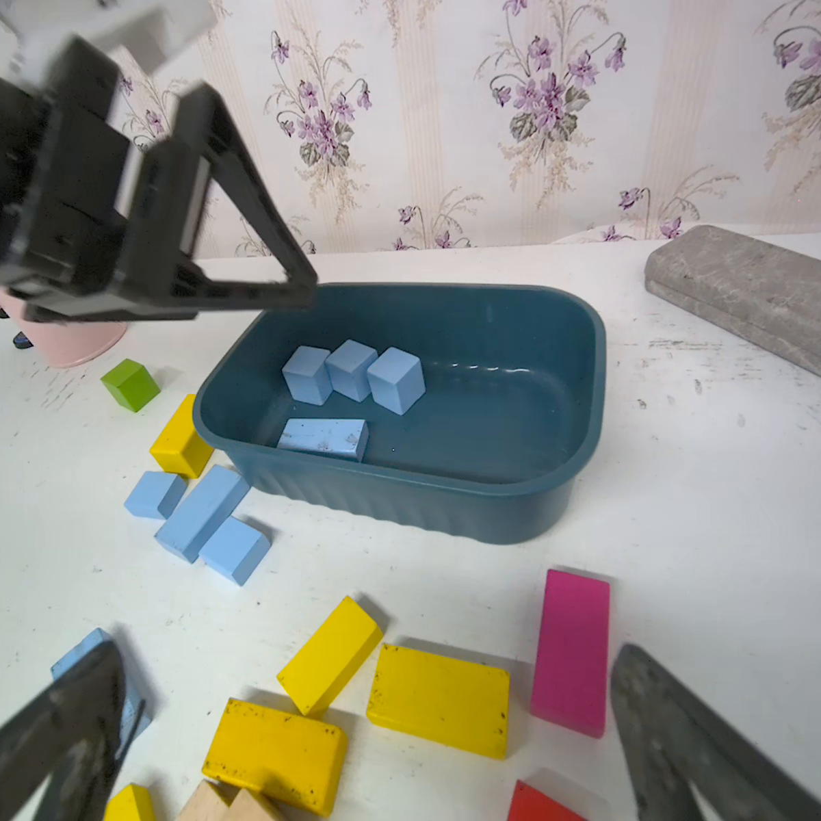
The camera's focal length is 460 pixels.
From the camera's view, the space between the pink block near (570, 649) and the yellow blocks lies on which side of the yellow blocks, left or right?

right

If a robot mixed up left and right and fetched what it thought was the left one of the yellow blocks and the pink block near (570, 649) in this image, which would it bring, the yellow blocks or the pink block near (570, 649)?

the pink block

